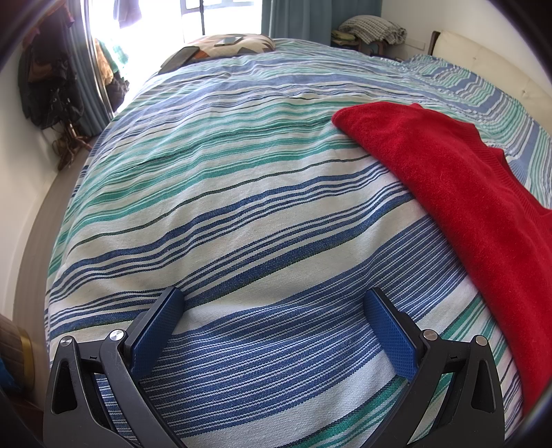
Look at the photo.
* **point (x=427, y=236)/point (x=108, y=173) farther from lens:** point (x=108, y=173)
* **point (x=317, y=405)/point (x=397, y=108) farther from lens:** point (x=397, y=108)
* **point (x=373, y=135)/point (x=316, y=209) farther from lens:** point (x=373, y=135)
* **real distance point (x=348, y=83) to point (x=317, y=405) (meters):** 0.405
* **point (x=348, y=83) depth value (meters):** 0.285
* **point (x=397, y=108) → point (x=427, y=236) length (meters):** 0.141
